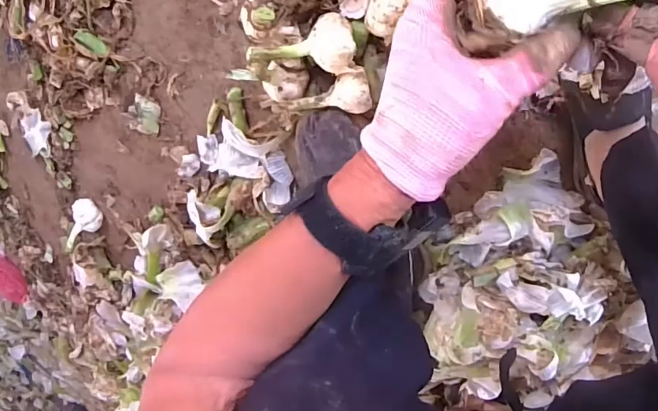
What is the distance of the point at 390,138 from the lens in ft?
0.770

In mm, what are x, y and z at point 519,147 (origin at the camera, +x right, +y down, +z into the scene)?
(189, -55, 453)

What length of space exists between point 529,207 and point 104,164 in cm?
53.6

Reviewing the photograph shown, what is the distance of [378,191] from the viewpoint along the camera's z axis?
243 millimetres

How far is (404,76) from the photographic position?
0.228m

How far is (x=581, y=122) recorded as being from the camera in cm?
37.8

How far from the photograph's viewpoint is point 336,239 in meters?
0.256

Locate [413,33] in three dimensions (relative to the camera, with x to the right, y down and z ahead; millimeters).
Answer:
(40, -84, 224)

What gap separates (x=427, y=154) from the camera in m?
0.229

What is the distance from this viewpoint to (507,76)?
20.7 centimetres

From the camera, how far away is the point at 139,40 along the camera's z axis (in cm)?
50.4

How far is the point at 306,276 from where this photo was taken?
0.898ft

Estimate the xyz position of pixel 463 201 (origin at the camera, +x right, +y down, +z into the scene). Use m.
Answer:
(0.143, -0.002, 0.504)
